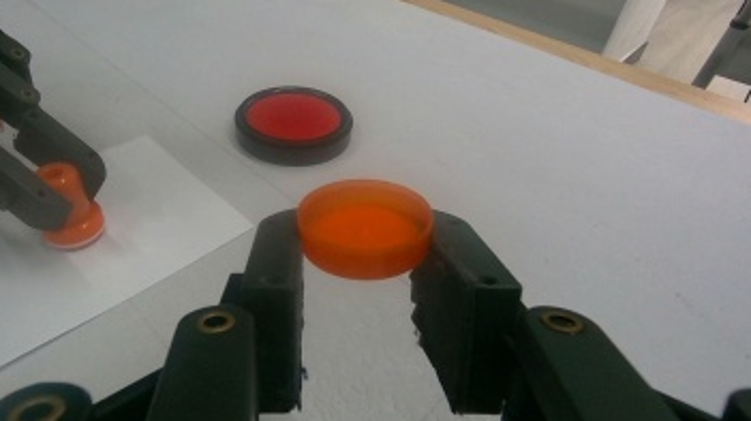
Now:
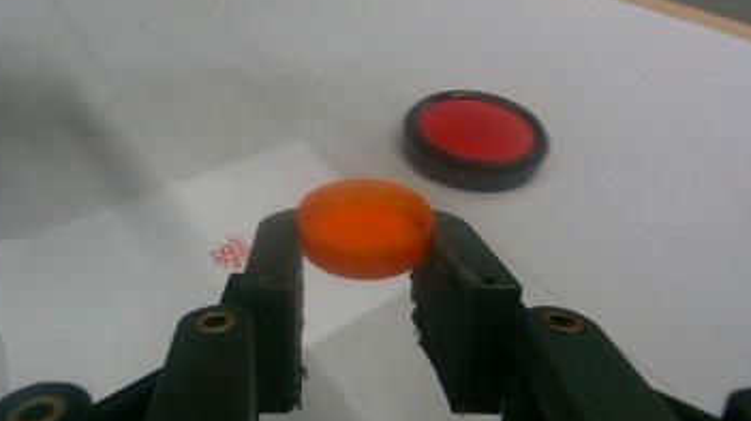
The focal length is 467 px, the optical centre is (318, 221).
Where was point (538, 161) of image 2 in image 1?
[341, 138]
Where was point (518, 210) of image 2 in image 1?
[328, 178]
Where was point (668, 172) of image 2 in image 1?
[448, 141]
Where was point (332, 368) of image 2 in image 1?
[160, 308]
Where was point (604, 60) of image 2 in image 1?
[414, 60]
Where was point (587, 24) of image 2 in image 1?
[405, 31]
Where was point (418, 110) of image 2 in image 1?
[248, 104]
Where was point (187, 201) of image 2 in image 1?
hidden
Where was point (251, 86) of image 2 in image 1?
[104, 93]
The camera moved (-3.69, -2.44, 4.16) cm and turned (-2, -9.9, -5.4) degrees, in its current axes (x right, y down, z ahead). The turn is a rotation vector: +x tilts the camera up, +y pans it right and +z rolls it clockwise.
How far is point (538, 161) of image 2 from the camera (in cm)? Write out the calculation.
Match in image 1: (341, 138)
Lens distortion: small
Corrected for the turn = (341, 138) rotated by (2, 9.9, 5.4) degrees = (433, 125)
Parallax in x = 433 - 538 = -105 px
Pixels from centre = 433 - 318 = 115 px
Depth = (focal length * move right - pixels from centre * move ahead) / parallax = (467 * (-3.69) - 115 * 4.16) / (-105) = (-1723.23 - 478.4) / (-105) = -2201.63 / (-105) = 21.0 cm
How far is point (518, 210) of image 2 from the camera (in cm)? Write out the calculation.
Match in image 1: (328, 178)
Lens distortion: small
Corrected for the turn = (328, 178) rotated by (2, 9.9, 5.4) degrees = (415, 165)
Parallax in x = 415 - 518 = -103 px
Pixels from centre = 415 - 318 = 97 px
Depth = (focal length * move right - pixels from centre * move ahead) / parallax = (467 * (-3.69) - 97 * 4.16) / (-103) = (-1723.23 - 403.52) / (-103) = -2126.75 / (-103) = 20.6 cm
